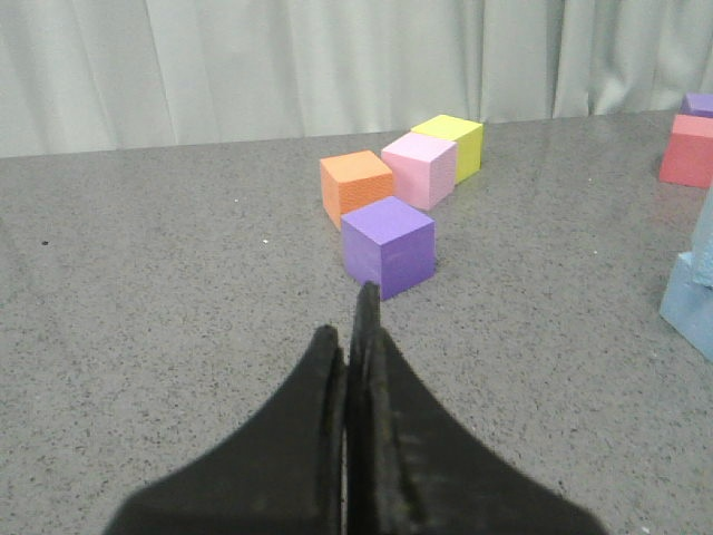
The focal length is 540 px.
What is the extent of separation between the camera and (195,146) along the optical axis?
2.581 feet

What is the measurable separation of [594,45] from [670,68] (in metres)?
0.13

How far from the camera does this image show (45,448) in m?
0.36

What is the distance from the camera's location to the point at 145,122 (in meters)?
0.77

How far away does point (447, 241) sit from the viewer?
54.7cm

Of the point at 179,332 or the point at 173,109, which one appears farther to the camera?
the point at 173,109

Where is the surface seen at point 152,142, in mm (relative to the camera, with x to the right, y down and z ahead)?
(-295, -145, 790)

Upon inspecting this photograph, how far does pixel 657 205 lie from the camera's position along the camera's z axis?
586 mm

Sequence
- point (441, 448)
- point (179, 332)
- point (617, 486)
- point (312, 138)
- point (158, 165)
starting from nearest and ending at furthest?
point (441, 448), point (617, 486), point (179, 332), point (158, 165), point (312, 138)

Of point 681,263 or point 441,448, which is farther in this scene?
point 681,263

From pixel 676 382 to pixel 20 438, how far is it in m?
0.45

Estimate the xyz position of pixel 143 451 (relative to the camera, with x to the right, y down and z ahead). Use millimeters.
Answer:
(-138, 135, 355)

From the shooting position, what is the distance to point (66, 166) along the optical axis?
2.455 ft

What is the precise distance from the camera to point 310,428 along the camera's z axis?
7.6cm

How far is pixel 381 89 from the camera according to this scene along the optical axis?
773mm

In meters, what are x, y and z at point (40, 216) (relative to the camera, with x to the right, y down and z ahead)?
(-0.364, -0.030, 0.633)

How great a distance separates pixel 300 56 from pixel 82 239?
14.27 inches

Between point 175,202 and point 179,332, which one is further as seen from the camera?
point 175,202

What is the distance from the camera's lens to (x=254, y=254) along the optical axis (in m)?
0.54

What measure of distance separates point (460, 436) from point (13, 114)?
861mm

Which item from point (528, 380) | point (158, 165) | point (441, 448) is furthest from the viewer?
point (158, 165)

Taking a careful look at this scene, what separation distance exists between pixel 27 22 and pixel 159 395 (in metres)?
0.56

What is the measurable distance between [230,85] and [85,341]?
0.42m
